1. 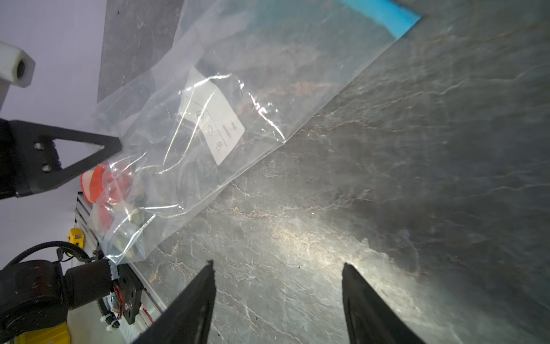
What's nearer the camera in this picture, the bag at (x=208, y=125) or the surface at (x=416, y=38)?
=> The surface at (x=416, y=38)
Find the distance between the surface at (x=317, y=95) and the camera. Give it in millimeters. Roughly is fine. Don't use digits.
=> One hundred fifty-eight millimetres
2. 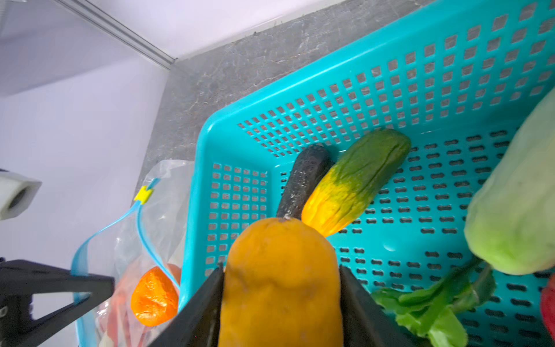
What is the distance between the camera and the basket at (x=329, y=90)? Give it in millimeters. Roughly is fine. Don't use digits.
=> One hundred sixty-two millimetres
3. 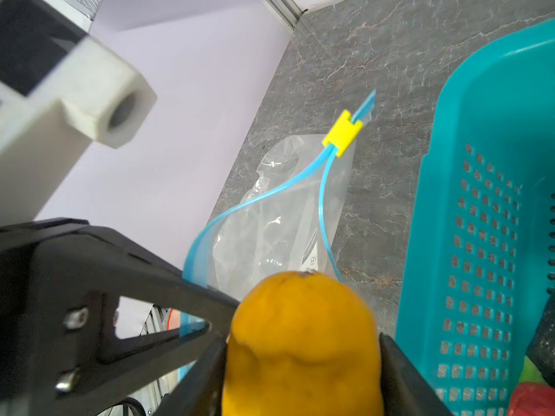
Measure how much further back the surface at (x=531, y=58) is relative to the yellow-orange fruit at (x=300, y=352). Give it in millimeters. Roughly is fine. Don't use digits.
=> Forty-seven millimetres
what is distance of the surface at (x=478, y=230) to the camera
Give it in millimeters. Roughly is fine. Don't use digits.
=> One hundred forty-five millimetres
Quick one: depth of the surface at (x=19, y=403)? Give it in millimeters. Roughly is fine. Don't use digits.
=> Ninety-six millimetres
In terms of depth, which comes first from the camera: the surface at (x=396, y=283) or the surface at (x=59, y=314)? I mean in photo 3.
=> The surface at (x=59, y=314)
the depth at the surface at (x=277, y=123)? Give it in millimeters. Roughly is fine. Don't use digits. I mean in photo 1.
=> One hundred seventy-nine millimetres
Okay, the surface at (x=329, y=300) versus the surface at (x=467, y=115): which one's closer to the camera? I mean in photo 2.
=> The surface at (x=329, y=300)
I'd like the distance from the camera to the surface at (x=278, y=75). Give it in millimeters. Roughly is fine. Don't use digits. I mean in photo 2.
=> Three hundred twenty-seven millimetres
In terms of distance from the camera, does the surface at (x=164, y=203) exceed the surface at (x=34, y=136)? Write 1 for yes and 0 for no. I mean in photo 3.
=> 1
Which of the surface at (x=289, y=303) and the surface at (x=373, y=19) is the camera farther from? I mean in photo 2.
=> The surface at (x=373, y=19)
